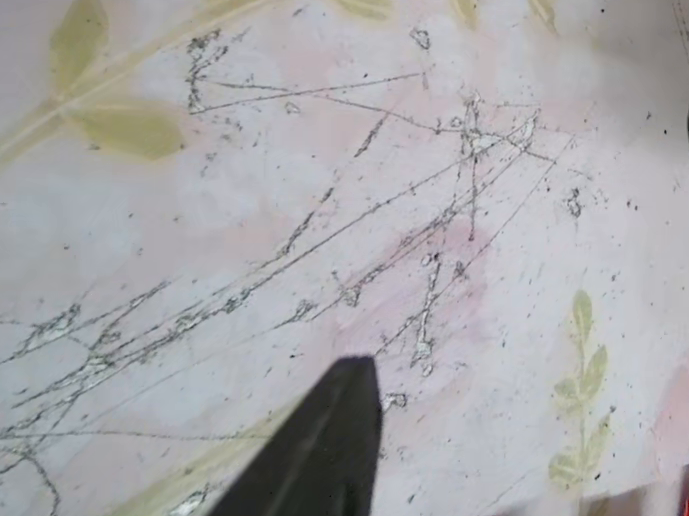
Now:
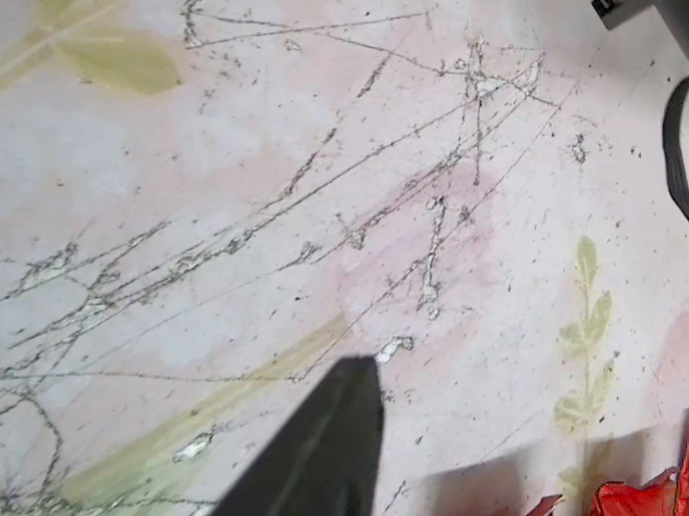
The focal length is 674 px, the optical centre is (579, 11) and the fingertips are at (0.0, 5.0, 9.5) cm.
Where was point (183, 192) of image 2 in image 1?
[183, 253]
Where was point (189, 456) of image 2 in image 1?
[182, 515]
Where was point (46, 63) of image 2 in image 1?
[57, 131]
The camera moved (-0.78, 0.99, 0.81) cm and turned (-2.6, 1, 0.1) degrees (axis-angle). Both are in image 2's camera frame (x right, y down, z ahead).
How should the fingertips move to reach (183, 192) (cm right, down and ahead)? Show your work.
Same point in image 1: (183, 253)
Lens distortion: small, but non-square pixels can throw off triangulation
Depth ≈ 19.8 cm
Right of the camera ≈ -11.6 cm
Down from the camera ≈ 5.0 cm
From the fingertips = (right, down, depth) − fingertips = (-11.6, 5.0, 19.8) − (0.0, 5.0, 9.5) = (-11.6, 0.0, 10.3) cm
Between the fingers? no
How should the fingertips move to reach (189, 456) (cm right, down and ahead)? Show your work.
Same point in image 1: (182, 515)
Lens distortion: small, but non-square pixels can throw off triangulation
Depth ≈ 20.1 cm
Right of the camera ≈ -11.6 cm
Down from the camera ≈ 12.5 cm
From the fingertips = (right, down, depth) − fingertips = (-11.6, 12.5, 20.1) − (0.0, 5.0, 9.5) = (-11.6, 7.5, 10.6) cm
Between the fingers? no
